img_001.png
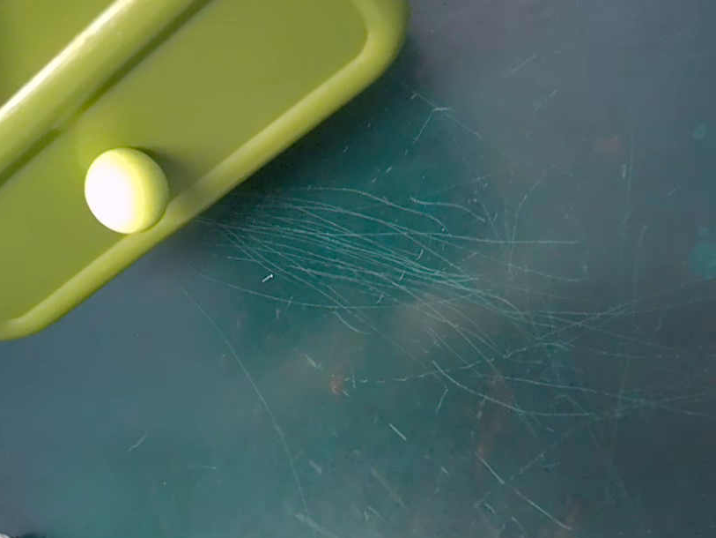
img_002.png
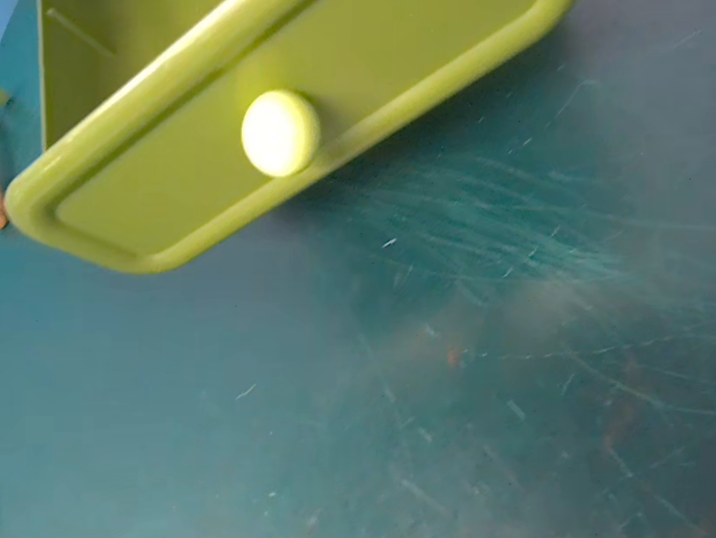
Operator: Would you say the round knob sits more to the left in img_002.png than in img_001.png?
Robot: no
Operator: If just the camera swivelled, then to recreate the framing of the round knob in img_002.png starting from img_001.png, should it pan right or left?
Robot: left
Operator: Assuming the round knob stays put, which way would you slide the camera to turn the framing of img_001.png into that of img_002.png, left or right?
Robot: left
